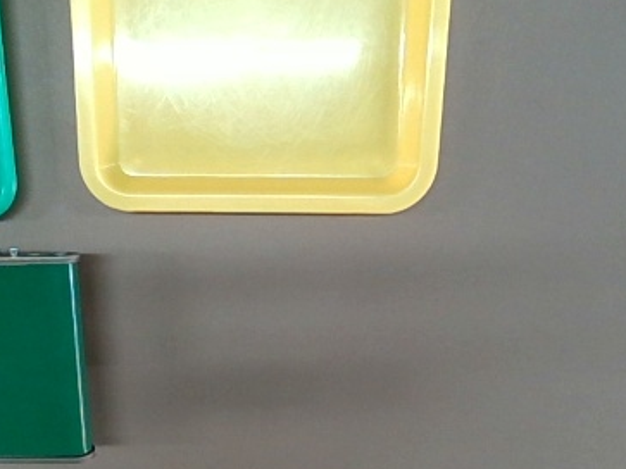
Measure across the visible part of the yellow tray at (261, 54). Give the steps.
True size ≈ 26.2 cm
Opposite edges: (76, 62), (444, 62)
Size in pixels = 444 - 76 = 368 px
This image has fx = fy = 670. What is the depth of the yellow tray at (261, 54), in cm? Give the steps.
Depth = focal length * true size / size in pixels = 670 * 26.2 / 368 = 47.7 cm
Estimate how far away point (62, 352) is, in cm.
49.6
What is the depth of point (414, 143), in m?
0.497
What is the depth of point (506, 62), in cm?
49.3
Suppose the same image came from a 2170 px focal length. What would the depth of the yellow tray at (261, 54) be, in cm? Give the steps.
Depth = focal length * true size / size in pixels = 2170 * 26.2 / 368 = 154.5 cm
